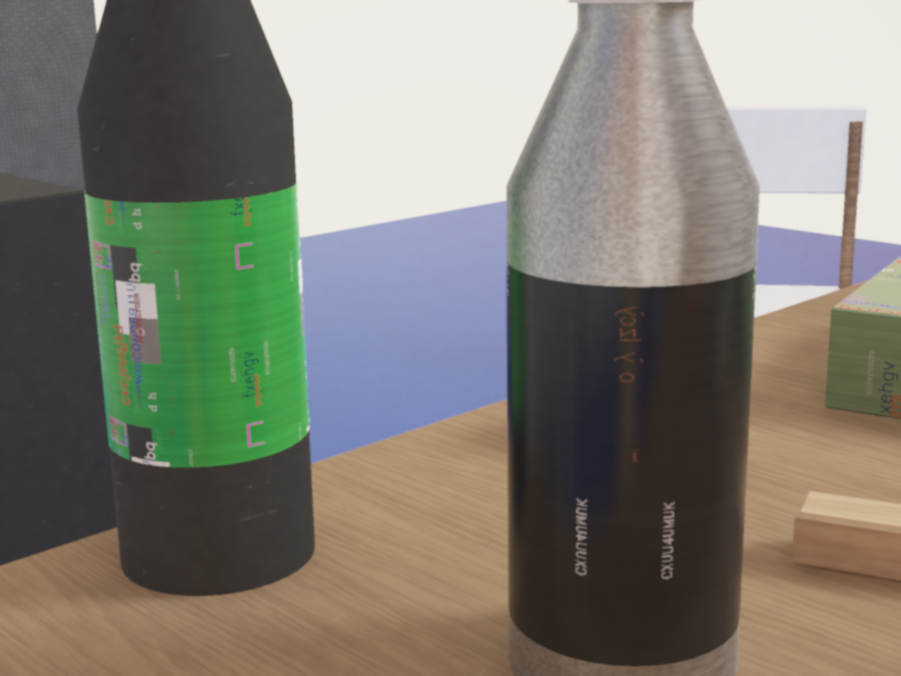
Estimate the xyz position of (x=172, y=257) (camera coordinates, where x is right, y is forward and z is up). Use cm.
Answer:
(-7.5, 34.0, 2.2)

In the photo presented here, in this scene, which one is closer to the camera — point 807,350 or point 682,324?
point 682,324

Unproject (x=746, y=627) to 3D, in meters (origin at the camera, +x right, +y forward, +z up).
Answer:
(0.080, 0.344, -0.079)

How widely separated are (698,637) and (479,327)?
13.006 feet

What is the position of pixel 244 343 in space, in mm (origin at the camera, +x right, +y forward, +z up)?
(-57, 352, -1)

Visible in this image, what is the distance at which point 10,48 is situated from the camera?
3.194m

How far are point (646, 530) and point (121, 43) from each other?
18.5 centimetres

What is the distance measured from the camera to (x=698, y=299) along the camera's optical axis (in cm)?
27.5

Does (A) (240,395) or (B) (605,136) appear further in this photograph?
(A) (240,395)

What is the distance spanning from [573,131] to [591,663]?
12.4 cm

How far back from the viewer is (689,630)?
0.297 metres

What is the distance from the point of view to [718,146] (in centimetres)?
27.5

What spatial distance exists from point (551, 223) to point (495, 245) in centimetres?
533.0

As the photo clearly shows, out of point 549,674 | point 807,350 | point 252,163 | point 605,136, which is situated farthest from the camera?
point 807,350

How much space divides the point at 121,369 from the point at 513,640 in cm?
13.3

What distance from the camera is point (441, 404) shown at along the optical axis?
3485 mm

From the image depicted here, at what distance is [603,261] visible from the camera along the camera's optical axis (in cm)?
27.2

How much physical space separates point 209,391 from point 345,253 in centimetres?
514.8

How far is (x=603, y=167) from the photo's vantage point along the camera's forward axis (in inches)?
10.63

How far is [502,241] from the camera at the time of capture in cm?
566.8

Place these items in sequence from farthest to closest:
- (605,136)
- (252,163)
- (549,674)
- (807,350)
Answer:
(807,350) > (252,163) > (549,674) > (605,136)

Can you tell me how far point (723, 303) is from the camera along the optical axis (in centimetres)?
27.9

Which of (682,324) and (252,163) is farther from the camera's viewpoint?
(252,163)
